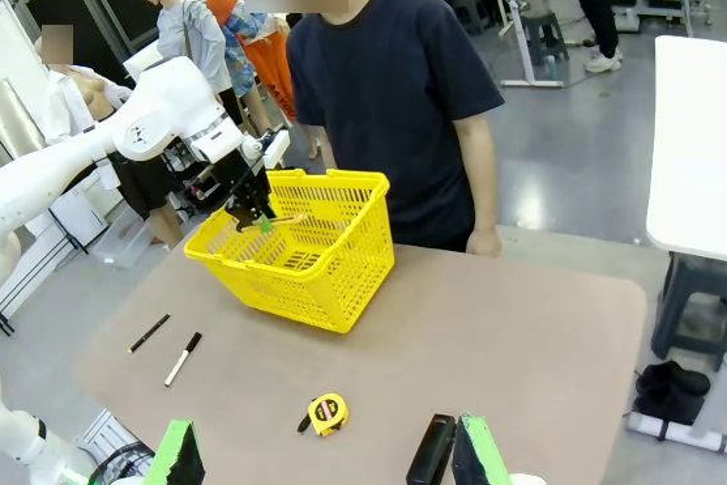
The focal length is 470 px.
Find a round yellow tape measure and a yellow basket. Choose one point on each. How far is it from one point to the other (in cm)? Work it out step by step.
Round yellow tape measure: at (326, 409), depth ≈ 71.0 cm
Yellow basket: at (315, 269), depth ≈ 68.9 cm
Gap in the image plane ≈ 21.5 cm
Depth gap = 71.0 - 68.9 = 2.1 cm
Distance = sqrt(gap in the image plane^2 + depth gap^2) = sqrt(21.5^2 + 2.1^2) = 21.6 cm
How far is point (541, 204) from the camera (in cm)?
223.0
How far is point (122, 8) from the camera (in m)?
3.69
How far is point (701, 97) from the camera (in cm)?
90.8
